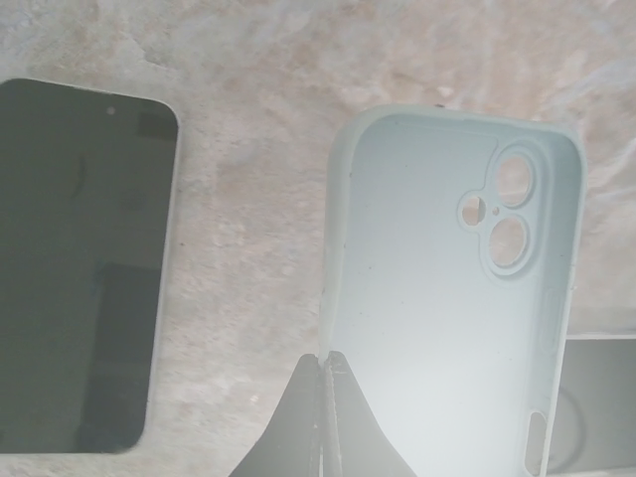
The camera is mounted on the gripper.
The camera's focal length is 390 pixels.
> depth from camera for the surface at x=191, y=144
17.3 centimeters
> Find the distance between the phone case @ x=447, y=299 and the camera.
11.8 centimeters
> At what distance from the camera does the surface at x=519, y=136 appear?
11.8 centimeters
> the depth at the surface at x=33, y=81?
15.0 centimeters
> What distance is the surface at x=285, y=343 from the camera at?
18.0 centimeters
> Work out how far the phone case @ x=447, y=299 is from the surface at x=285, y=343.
8.7 centimeters
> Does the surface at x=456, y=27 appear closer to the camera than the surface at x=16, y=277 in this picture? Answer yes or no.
no
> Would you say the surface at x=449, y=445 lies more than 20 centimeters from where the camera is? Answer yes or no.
no
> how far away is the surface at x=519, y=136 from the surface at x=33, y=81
17.7 centimeters
